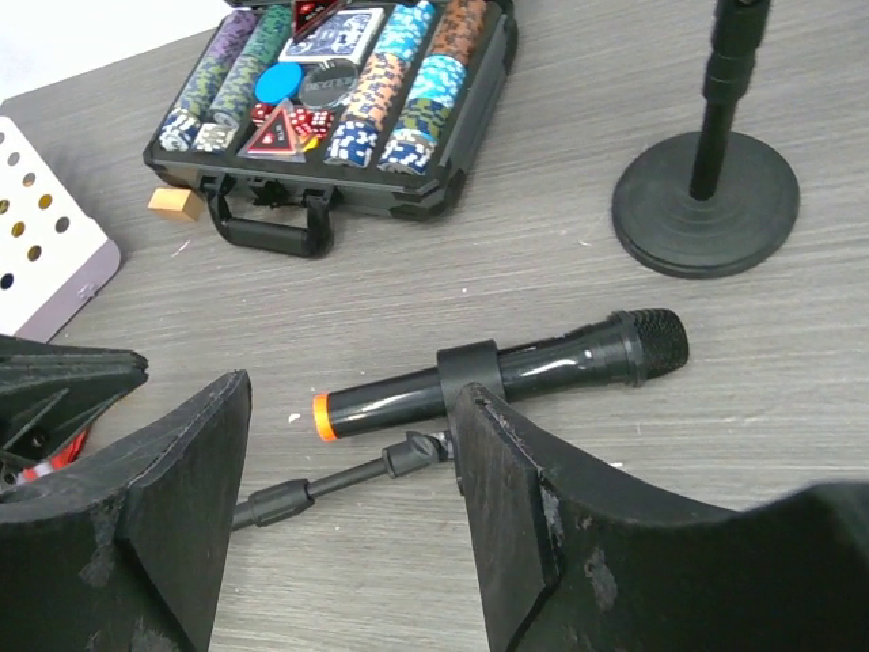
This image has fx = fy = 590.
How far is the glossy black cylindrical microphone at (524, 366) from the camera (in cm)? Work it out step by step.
Physical size ≈ 24.0 cm
Endpoints: (314, 404), (686, 338)
Size in the image = √((686 − 314)² + (404 − 338)²) = 378 px
Distance = focal length × physical size / size in the image = 590 × 24.0 / 378 = 37.5 cm
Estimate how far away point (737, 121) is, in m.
0.428
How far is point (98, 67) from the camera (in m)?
0.817
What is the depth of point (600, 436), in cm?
38.3
